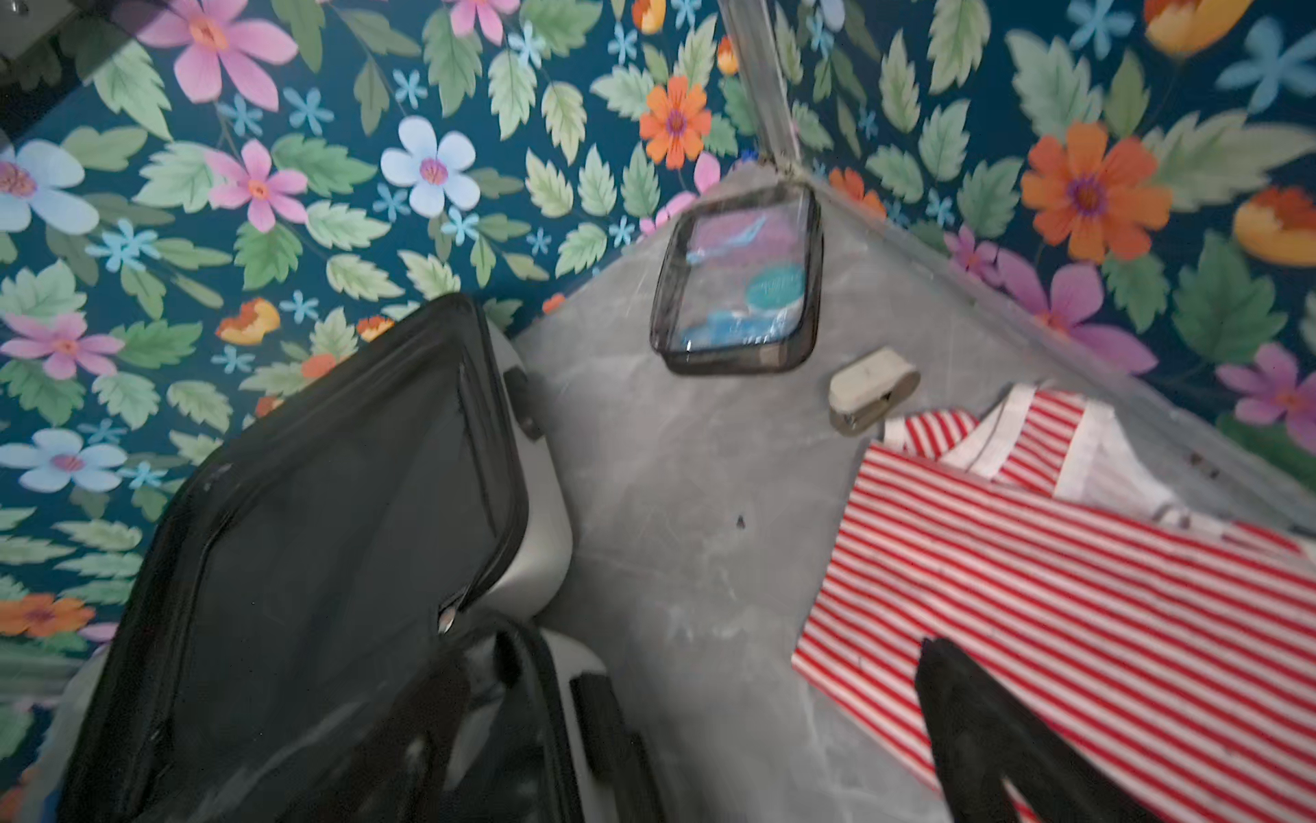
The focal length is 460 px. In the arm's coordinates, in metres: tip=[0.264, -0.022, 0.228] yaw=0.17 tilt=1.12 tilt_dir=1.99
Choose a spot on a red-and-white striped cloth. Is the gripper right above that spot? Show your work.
Red-and-white striped cloth: pixel (1067, 584)
Going straight down, the gripper lands at: (854, 704)
Gap right in the picture ≈ 0.118 m
Gap up in the picture ≈ 0.048 m
Picture right, in the arm's axes = (cos(yaw), sin(yaw)) = (cos(0.17), sin(0.17)) = (0.986, 0.169)
Picture up, in the arm's axes = (-sin(yaw), cos(yaw)) = (-0.169, 0.986)
Move = gap right × picture right + gap up × picture up = 0.118 × (0.986, 0.169) + 0.048 × (-0.169, 0.986) = (0.108, 0.067) m
Goal = tip + move = (0.264, -0.022) + (0.108, 0.067) = (0.372, 0.045) m
Length of the move = √(0.108² + 0.067²) = 0.127 m
Lined up (within 0.02 m)? 0.127 ≥ 0.02, so no
